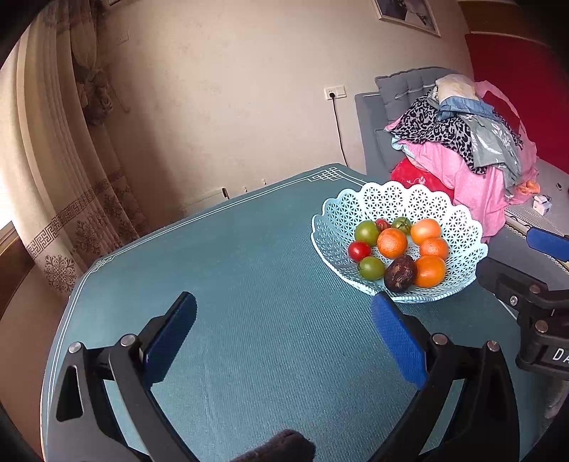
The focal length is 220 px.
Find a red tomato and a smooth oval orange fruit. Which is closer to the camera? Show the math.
Red tomato: at (358, 251), depth ~ 24.7 cm
Smooth oval orange fruit: at (431, 268), depth ~ 18.6 cm
Compare the depths: 18.6 < 24.7
Answer: smooth oval orange fruit
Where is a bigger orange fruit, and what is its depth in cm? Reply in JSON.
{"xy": [392, 241], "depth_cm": 23.3}
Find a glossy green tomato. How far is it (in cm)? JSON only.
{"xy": [372, 268], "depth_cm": 22.0}
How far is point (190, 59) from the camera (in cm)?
91.9
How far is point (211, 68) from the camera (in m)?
1.00
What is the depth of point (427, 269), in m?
0.19
